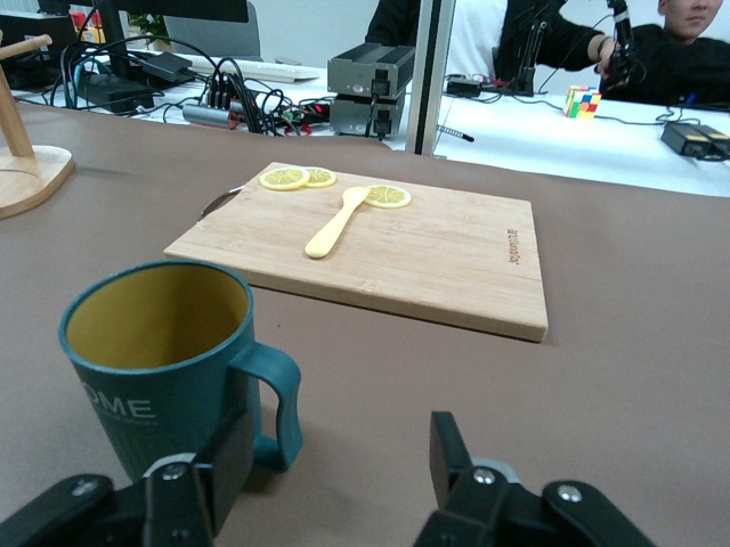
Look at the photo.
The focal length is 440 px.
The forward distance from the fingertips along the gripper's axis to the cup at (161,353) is 9.5cm.
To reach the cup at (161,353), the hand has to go left.
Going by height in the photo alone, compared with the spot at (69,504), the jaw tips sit higher.
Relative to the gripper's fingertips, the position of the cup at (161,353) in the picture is higher.
